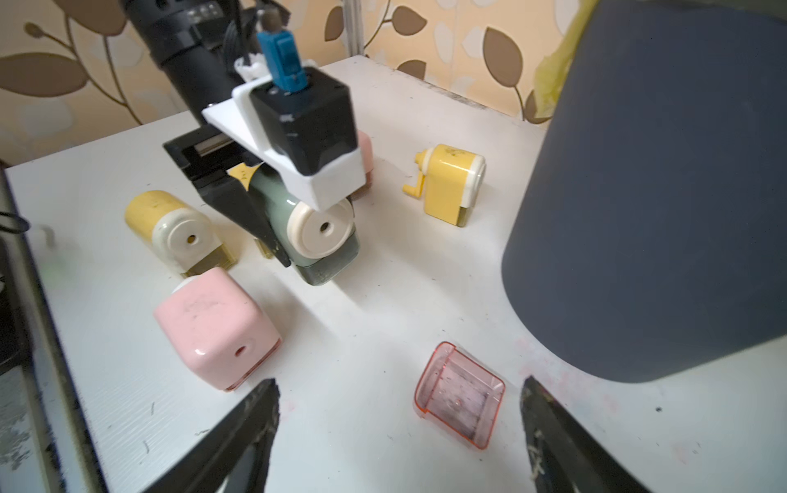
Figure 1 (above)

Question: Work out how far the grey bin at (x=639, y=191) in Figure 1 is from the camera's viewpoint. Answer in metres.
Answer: 0.144 metres

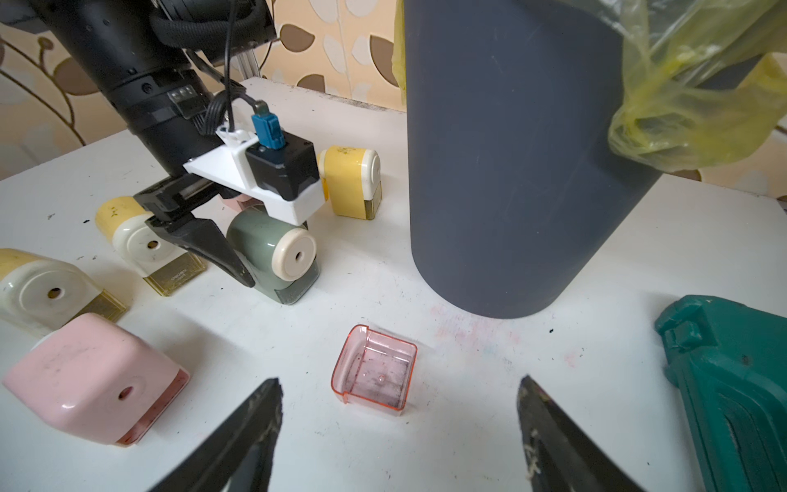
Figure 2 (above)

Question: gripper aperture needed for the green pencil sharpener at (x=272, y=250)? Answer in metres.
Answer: 0.067 metres

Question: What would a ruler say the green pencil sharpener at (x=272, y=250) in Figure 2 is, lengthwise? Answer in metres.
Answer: 0.098 metres

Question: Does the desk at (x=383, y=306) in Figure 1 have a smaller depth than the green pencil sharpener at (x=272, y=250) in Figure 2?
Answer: no

